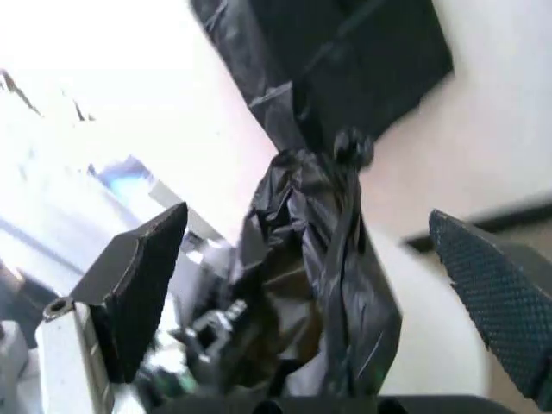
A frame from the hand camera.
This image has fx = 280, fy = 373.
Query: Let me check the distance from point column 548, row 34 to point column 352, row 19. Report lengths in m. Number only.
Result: 0.246
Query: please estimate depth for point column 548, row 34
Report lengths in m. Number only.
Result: 0.352
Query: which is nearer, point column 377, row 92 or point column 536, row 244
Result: point column 377, row 92
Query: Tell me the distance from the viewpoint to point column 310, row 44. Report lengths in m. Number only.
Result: 0.385
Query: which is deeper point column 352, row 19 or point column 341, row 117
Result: point column 341, row 117
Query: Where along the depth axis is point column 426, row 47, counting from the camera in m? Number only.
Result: 0.376
